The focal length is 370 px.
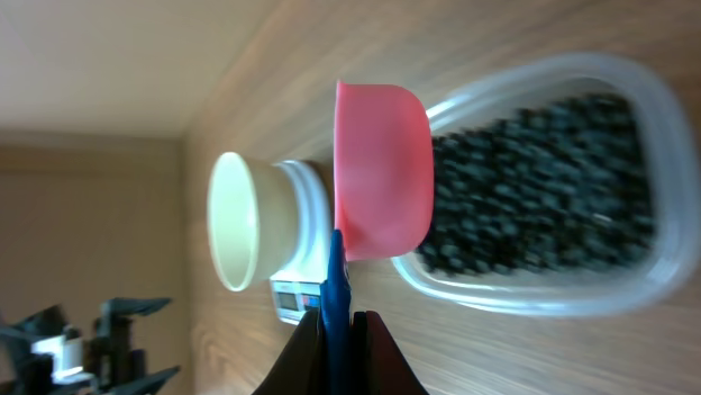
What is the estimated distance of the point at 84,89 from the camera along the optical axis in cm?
75.2

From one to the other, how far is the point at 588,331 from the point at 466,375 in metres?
0.108

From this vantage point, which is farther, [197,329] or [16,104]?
[197,329]

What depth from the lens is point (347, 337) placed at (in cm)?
7.9

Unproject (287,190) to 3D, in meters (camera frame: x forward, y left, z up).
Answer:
(0.421, 0.074, 0.008)

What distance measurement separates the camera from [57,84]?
71.8cm

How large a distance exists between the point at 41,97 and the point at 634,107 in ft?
3.312

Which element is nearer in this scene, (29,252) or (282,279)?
(282,279)

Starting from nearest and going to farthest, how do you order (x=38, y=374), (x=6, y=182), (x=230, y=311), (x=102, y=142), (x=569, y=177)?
1. (x=569, y=177)
2. (x=38, y=374)
3. (x=230, y=311)
4. (x=6, y=182)
5. (x=102, y=142)

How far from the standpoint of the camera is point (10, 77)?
66.9cm

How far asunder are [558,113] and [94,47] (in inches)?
28.32

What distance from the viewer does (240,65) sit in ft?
2.224

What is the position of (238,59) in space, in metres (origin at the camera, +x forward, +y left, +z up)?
(0.688, 0.213, 0.264)

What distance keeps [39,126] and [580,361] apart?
1.198 metres

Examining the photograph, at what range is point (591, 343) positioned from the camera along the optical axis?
0.222m

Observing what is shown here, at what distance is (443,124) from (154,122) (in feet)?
3.166

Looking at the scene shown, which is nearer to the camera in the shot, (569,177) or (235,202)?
(569,177)

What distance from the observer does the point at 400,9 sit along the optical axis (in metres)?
0.340

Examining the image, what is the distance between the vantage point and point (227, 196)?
50.7 centimetres

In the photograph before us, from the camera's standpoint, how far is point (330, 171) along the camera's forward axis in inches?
17.48

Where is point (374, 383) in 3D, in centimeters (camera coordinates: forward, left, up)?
(6.2, -0.4, -3.1)

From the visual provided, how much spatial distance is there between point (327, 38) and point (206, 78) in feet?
1.423

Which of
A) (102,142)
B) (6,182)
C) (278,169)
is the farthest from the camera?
(102,142)
